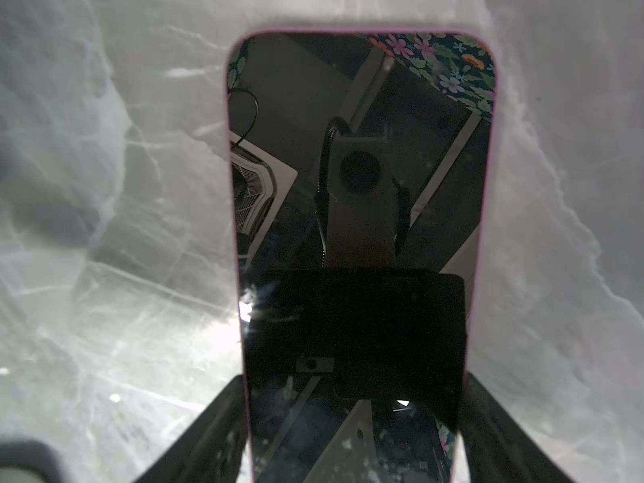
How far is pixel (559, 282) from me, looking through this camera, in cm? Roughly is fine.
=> The camera is 8 cm from pixel (559, 282).
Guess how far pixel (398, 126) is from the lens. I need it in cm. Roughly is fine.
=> Somewhere near 8 cm.
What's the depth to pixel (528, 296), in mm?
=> Somewhere near 86 mm.
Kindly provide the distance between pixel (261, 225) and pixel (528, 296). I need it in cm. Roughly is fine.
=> Roughly 9 cm.
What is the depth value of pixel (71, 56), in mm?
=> Approximately 81 mm.
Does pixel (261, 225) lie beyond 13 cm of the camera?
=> No
